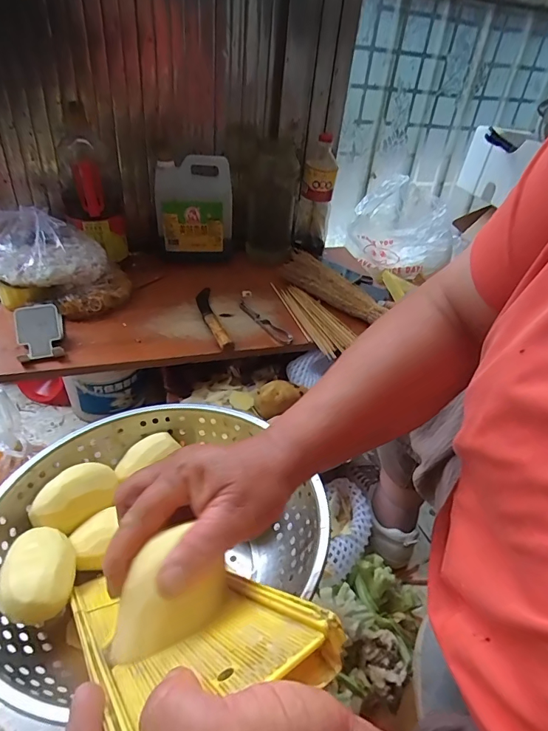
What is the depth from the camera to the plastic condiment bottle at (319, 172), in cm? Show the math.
Edge pixels: (328, 133), (314, 202)
True size across the line of sight ≈ 16.0 cm
Size in the image = sqrt((328 - 314)^2 + (202 - 133)^2) = 70 px
Focal length ≈ 420 px
Depth = focal length * true size / size in the image = 420 * 16.0 / 70 = 96.0 cm
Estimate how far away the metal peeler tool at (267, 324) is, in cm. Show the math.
Edge pixels: (239, 306), (291, 343)
True size across the line of sight ≈ 12.3 cm
Size in the image = sqrt((291 - 239)^2 + (343 - 306)^2) = 64 px
Depth = focal length * true size / size in the image = 420 * 12.3 / 64 = 80.7 cm
